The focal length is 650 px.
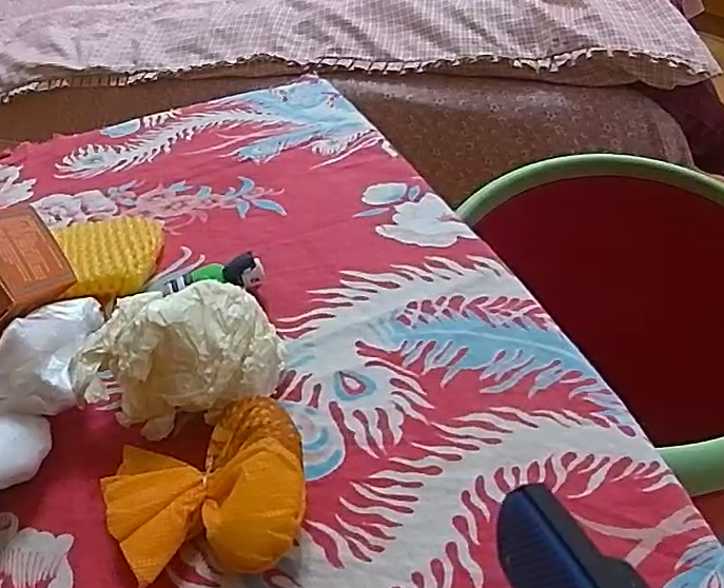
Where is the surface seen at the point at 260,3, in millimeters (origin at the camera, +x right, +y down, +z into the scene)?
(-147, -471, 966)

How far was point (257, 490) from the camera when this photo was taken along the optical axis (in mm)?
172

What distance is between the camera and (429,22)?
2.683ft

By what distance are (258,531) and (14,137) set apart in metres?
1.342

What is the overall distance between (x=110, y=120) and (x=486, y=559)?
1080mm

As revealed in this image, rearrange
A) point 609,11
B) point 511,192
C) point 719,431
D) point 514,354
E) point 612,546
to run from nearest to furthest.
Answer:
1. point 612,546
2. point 514,354
3. point 511,192
4. point 719,431
5. point 609,11

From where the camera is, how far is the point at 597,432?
210mm

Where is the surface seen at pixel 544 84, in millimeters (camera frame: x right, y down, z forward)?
(228, -248, 736)

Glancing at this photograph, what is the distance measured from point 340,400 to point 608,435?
97 mm

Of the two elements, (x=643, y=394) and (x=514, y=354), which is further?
(x=643, y=394)

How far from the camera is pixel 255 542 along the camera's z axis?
16.6 cm

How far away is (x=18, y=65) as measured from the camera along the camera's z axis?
1133 millimetres

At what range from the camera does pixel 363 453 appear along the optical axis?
213 millimetres

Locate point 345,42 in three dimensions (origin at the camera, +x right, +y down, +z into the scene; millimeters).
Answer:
(-13, -348, 855)

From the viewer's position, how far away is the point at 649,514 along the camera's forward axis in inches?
7.14

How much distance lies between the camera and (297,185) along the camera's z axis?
368 millimetres

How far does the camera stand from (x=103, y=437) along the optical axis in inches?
8.79

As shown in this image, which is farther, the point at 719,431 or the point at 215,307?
the point at 719,431

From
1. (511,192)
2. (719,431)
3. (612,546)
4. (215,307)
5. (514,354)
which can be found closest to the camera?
(612,546)

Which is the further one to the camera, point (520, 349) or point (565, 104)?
point (565, 104)

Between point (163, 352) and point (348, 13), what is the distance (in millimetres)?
807

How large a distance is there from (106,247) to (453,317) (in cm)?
17.1

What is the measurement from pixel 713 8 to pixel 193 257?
2895mm
